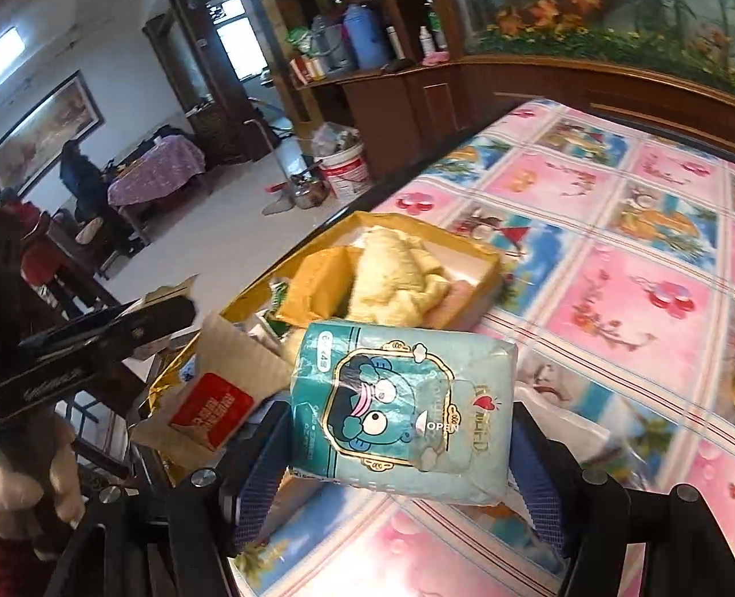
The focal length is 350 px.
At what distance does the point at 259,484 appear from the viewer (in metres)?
0.076

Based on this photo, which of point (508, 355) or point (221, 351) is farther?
point (221, 351)

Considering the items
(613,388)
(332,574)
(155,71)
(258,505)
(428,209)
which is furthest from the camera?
(155,71)

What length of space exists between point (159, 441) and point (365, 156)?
1.919 m

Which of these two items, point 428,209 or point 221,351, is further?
point 428,209

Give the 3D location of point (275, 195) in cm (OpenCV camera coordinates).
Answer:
(-71.8, -80.2, 260.0)

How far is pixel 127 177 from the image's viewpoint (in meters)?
2.702

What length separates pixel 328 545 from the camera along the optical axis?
0.620ft

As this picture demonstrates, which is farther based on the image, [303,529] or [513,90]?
[513,90]

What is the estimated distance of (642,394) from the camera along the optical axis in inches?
7.15

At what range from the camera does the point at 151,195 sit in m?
2.956

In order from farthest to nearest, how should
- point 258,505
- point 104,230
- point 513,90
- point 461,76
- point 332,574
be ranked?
point 104,230, point 461,76, point 513,90, point 332,574, point 258,505

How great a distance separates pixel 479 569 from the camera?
15.1 centimetres

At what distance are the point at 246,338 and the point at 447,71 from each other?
1473 mm

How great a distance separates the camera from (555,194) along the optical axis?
35.6 centimetres

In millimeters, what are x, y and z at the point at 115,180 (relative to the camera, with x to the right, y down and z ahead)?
(-2490, -1169, 2668)

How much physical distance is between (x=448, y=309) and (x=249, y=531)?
0.707 ft

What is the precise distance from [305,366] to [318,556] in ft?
0.541

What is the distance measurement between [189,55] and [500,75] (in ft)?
13.169

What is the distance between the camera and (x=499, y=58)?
3.493ft

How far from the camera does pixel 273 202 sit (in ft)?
8.261

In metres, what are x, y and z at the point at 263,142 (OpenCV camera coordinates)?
(-1.153, -1.709, 3.475)

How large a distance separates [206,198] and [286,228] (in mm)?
1711
